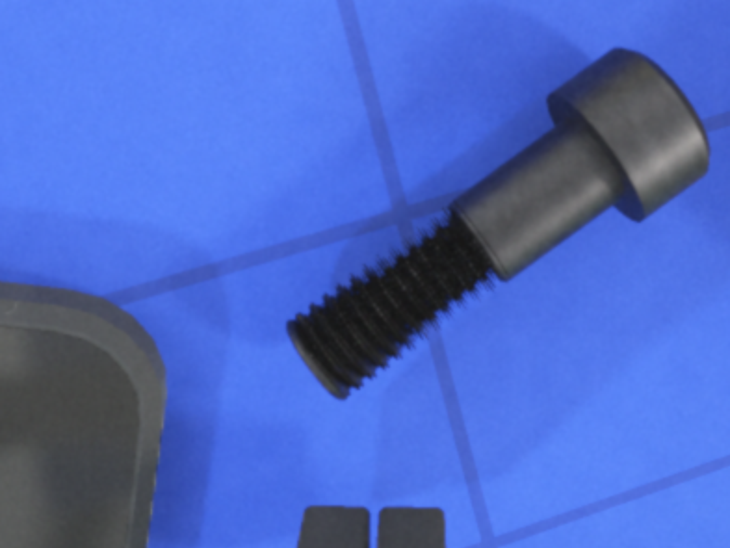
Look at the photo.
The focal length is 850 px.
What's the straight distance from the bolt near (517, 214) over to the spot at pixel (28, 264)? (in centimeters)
4.7cm
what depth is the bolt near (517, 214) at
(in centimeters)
7.8cm
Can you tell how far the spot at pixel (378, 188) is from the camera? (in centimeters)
8.8cm
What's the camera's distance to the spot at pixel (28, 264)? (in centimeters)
8.6cm
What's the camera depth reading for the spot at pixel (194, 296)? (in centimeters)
8.9cm
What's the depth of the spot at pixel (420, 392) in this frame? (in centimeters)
9.5cm
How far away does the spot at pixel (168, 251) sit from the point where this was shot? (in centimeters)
8.7cm
